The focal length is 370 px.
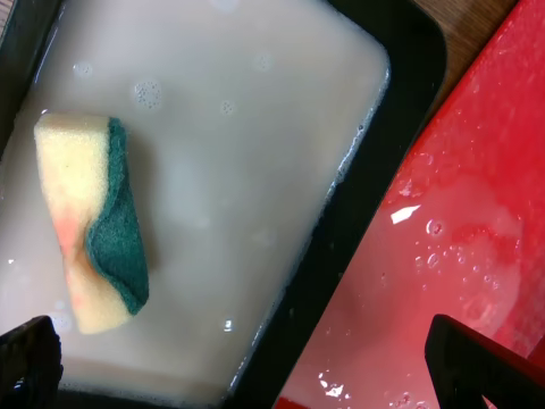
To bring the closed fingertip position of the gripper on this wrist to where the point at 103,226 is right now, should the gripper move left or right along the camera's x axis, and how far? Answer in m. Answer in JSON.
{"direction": "left", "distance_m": 0.064}

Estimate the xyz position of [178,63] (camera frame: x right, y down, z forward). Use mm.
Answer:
(-47, -71, 181)

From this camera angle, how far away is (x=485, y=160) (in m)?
0.283

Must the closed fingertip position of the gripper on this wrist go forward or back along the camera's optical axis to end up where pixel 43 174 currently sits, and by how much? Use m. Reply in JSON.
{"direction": "forward", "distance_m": 0.038}

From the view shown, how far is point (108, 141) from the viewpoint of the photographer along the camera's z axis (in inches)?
5.46

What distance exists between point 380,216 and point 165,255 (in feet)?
0.480

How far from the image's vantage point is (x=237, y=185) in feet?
0.690

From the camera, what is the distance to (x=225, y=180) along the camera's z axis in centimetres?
20.7

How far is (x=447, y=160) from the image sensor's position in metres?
0.269

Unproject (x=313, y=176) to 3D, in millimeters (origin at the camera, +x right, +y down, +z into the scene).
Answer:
(25, -17, 228)

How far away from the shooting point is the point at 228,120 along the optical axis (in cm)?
19.9

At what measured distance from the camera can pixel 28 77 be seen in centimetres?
15.7

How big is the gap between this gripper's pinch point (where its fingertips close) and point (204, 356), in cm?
15.4

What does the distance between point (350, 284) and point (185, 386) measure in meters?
0.130

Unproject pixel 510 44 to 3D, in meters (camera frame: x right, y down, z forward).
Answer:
(0.161, -0.109, 0.262)

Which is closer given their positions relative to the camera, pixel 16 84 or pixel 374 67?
pixel 16 84

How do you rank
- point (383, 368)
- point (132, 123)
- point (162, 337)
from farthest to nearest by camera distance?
point (383, 368)
point (162, 337)
point (132, 123)

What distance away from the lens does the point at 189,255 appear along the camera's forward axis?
0.209m

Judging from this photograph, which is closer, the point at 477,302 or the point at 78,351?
the point at 78,351

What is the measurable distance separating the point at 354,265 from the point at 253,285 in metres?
0.075

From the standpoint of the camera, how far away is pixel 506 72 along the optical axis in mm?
267

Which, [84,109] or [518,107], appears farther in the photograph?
[518,107]

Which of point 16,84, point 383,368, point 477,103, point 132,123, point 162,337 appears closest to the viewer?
point 16,84

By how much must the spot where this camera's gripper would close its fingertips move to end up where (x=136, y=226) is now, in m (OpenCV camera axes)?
(-0.059, -0.023, 0.084)

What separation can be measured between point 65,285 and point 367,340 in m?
0.215

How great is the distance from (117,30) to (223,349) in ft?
0.630
